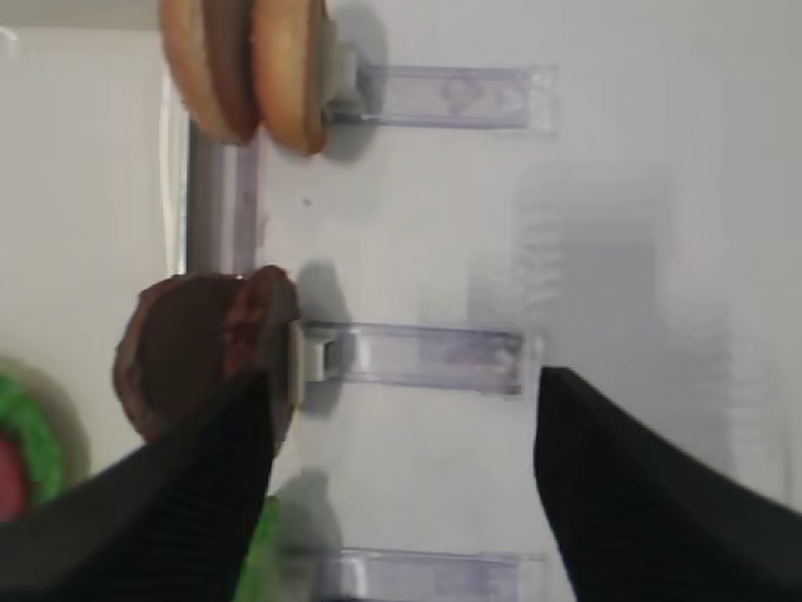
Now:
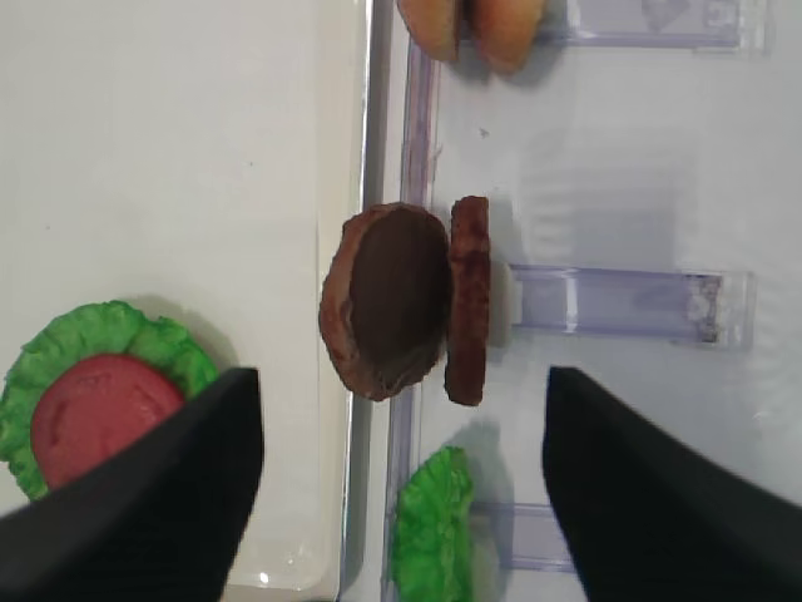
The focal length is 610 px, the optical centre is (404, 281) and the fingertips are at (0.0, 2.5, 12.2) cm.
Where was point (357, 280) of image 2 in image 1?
[146, 346]
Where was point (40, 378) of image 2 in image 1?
out of view
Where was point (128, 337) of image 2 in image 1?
out of view
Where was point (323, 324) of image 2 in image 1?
[116, 386]
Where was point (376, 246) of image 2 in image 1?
[169, 314]
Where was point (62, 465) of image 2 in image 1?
out of view
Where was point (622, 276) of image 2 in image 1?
[431, 333]
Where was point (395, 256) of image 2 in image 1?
[195, 321]
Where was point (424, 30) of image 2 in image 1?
[203, 123]
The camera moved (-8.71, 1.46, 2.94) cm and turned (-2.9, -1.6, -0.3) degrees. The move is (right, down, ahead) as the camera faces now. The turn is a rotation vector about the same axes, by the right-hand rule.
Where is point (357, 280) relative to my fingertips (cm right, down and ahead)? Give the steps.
Match in image 1: (146, 346)
Lens distortion: small
Corrected for the turn = (146, 346) rotated by (2.9, 1.6, 0.3) degrees = (167, 313)
Shift in x = 167 − 357 = -190 px
Pixels from centre = 167 − 404 = -237 px
Depth = (focal length × move right − pixels from centre × move ahead) ÷ shift = (610 × (-8.71) − (-237) × 2.94) ÷ (-190) = (-5313.1 − (-696.78)) ÷ (-190) = -4616.32 ÷ (-190) = 24.3 cm
Right of the camera = (x − centre x) × depth ÷ focal length = (357 − 404) × 24.3 ÷ 610 = -1.9 cm
Down from the camera = (y − centre y) × depth ÷ focal length = (280 − 281) × 24.3 ÷ 610 = 0.0 cm
From the fingertips = (right, down, depth) − fingertips = (-1.9, 0.0, 24.3) − (0.0, 2.5, 12.2) = (-1.9, -2.5, 12.1) cm
Between the fingers? no
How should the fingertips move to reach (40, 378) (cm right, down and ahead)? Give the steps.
Match in image 1: out of view, so can't triangulate
Depth ≈ 31.6 cm
Right of the camera ≈ -18.6 cm
Down from the camera ≈ 4.9 cm
From the fingertips = (right, down, depth) − fingertips = (-18.6, 4.9, 31.6) − (0.0, 2.5, 12.2) = (-18.6, 2.4, 19.4) cm
Between the fingers? no
